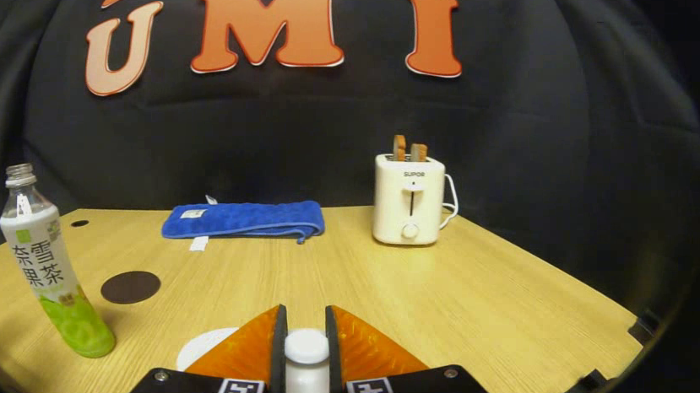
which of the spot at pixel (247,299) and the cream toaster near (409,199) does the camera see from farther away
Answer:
The cream toaster near (409,199)
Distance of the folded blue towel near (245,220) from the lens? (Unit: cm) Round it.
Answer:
53 cm
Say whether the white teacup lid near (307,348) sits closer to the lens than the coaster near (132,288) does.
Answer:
Yes
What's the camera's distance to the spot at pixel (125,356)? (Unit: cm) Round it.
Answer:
15 cm
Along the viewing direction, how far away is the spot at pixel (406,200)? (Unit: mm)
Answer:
479 mm
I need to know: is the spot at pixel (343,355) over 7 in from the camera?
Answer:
No
